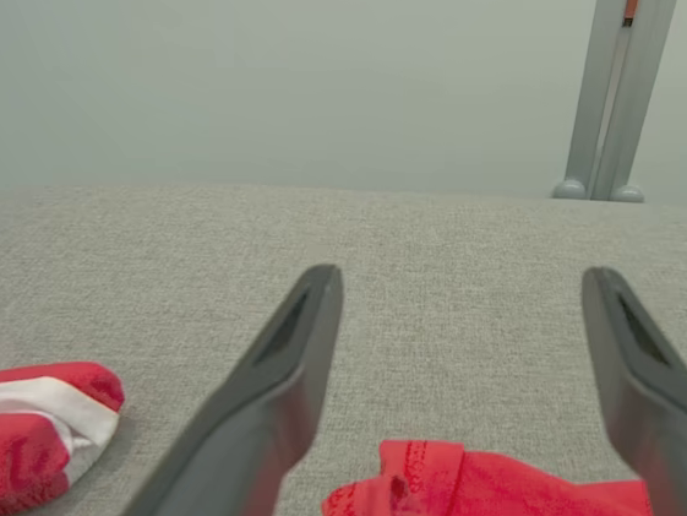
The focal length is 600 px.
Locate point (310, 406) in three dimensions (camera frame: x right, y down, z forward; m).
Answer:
(-0.004, 0.021, 0.087)

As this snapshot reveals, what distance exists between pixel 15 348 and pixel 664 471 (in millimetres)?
280

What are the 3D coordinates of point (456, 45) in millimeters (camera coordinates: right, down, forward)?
(120, -226, 621)

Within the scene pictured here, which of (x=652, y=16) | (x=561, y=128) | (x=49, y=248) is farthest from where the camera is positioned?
(x=561, y=128)

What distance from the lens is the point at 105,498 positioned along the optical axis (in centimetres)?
21.5

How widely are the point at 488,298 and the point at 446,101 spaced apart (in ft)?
1.370

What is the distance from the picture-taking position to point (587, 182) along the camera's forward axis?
679 millimetres

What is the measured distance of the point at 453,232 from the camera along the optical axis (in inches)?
13.71

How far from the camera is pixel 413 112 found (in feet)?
2.192

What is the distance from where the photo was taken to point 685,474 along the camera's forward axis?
6.4 centimetres

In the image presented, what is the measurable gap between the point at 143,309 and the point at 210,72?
0.446 metres

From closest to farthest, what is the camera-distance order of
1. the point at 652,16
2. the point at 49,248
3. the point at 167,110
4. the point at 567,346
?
1. the point at 567,346
2. the point at 49,248
3. the point at 652,16
4. the point at 167,110

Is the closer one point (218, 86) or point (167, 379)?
point (167, 379)

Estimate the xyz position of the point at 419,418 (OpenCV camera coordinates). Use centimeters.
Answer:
(3.0, 6.2, 23.0)

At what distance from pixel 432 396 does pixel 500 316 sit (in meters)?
0.061

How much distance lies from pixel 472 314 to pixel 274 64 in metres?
0.470

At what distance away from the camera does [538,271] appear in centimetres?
30.7

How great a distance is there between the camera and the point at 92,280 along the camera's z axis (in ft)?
1.064

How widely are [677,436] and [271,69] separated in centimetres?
65.2

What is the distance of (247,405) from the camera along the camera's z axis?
77 mm

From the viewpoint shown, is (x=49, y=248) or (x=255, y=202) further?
(x=255, y=202)

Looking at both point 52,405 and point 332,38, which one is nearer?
point 52,405

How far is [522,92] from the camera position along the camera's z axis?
63.6cm
